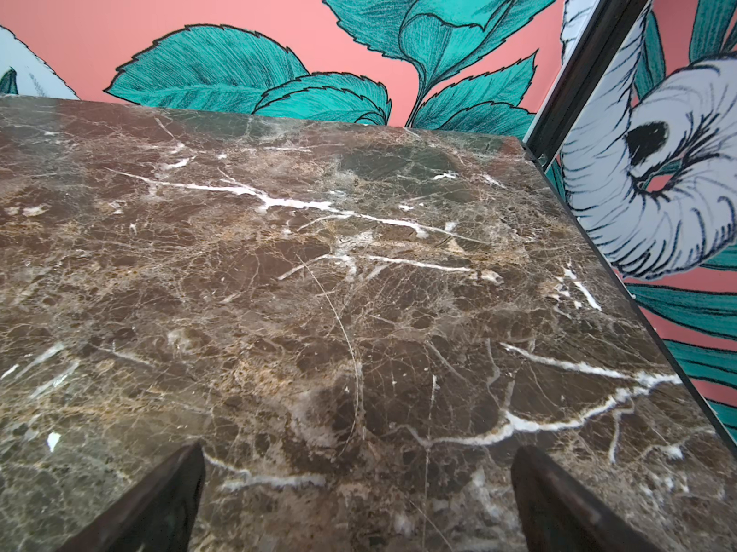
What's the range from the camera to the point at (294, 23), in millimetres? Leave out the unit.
326
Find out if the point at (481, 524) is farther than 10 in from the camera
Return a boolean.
false
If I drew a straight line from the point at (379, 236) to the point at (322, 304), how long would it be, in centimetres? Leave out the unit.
7.8
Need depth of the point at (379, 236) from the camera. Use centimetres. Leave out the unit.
25.3
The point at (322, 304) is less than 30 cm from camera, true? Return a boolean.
true
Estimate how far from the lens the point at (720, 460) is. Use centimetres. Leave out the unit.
17.7
